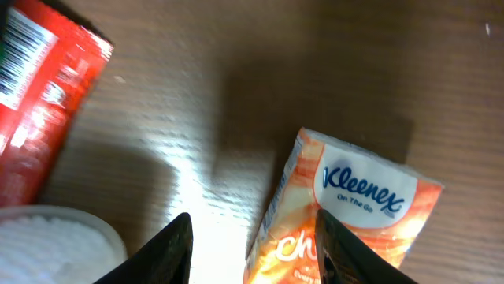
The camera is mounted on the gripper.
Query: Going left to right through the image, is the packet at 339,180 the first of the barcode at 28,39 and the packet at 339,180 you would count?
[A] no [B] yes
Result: A
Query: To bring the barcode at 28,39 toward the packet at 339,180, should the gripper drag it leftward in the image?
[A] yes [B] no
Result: B
